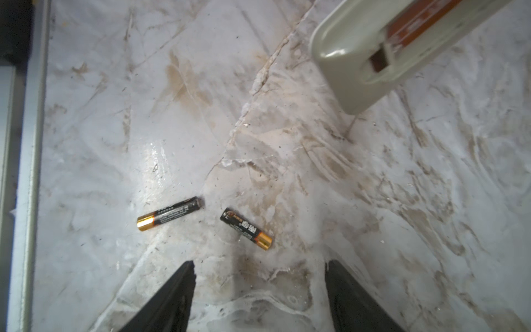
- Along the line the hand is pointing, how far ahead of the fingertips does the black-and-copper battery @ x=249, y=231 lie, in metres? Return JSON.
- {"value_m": 0.044}
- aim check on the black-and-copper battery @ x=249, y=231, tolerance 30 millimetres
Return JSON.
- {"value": true}
